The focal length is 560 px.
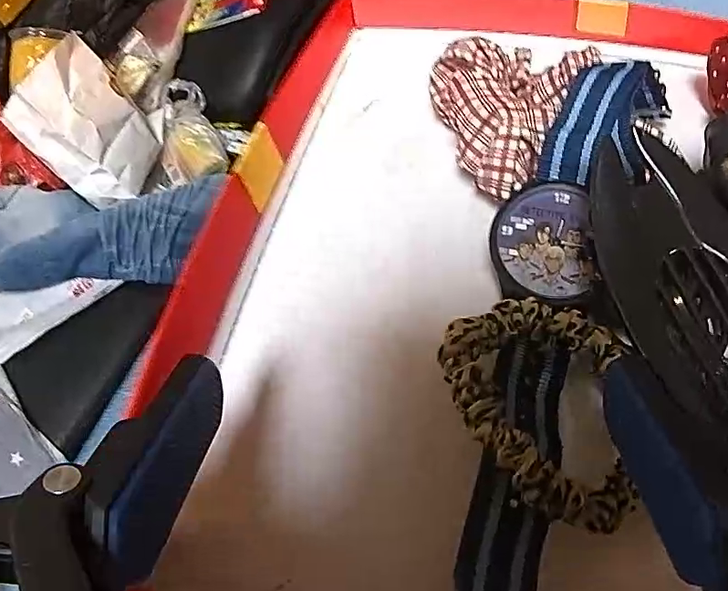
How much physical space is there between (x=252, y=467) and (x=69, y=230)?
60.9 centimetres

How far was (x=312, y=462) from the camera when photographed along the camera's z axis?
14.7 cm

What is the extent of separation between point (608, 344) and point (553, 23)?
0.18 metres

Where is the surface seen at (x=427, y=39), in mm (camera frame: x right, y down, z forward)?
(30, -124, 251)

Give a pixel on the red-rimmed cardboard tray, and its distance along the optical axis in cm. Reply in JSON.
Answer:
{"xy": [283, 111], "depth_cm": 19.9}

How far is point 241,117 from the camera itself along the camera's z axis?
2.701 ft

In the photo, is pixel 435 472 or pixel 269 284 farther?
pixel 269 284

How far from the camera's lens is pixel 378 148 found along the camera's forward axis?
0.21 metres

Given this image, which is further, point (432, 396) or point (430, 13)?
point (430, 13)

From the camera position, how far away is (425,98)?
22.7cm

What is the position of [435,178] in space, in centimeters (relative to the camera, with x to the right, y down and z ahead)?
(2.6, -4.2, 19.9)

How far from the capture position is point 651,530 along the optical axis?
12.4 cm

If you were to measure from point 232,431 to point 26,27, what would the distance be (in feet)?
2.42

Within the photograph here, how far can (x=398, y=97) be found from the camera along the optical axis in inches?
9.06

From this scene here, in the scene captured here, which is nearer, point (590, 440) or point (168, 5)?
point (590, 440)

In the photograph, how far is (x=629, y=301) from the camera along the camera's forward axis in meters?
0.12

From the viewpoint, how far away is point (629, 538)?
0.408 ft

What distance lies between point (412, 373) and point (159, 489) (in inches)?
3.45
